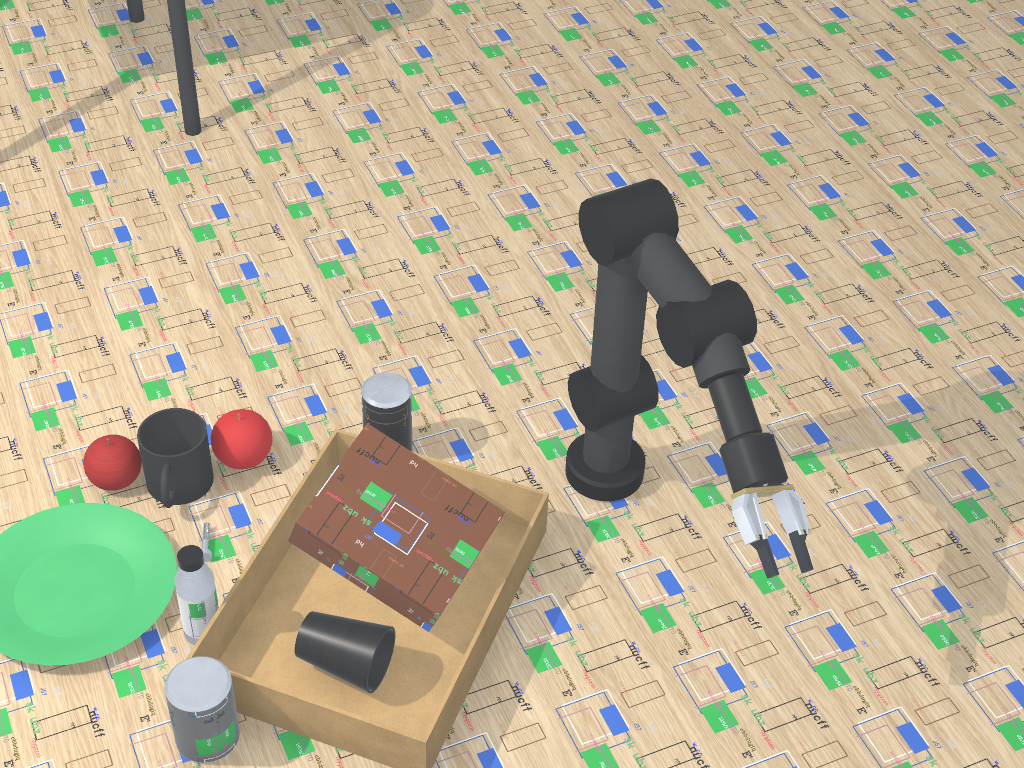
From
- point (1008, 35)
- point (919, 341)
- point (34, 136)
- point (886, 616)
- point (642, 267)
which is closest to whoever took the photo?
point (642, 267)

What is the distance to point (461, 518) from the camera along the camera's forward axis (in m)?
1.918

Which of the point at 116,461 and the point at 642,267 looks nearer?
the point at 642,267

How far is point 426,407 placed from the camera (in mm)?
2242

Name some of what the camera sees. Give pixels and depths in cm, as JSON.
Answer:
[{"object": "box", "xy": [396, 527], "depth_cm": 188.9}, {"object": "mug", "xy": [179, 470], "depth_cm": 205.5}]

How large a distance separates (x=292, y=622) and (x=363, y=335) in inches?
20.87

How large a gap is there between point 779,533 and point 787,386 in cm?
28.1

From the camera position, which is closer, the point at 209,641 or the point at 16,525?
the point at 209,641

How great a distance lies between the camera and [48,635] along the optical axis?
1.938m

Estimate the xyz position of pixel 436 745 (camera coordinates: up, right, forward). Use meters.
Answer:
(-0.412, -0.086, 1.817)

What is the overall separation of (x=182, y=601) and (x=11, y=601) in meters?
0.247

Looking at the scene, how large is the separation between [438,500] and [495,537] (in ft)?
0.575

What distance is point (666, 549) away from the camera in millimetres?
2069

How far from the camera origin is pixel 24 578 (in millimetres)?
1999

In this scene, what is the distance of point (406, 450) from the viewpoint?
1.940m

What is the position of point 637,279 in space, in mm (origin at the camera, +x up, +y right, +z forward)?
(124, 149, 1888)

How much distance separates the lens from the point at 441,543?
1895mm

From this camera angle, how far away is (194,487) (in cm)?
208.8
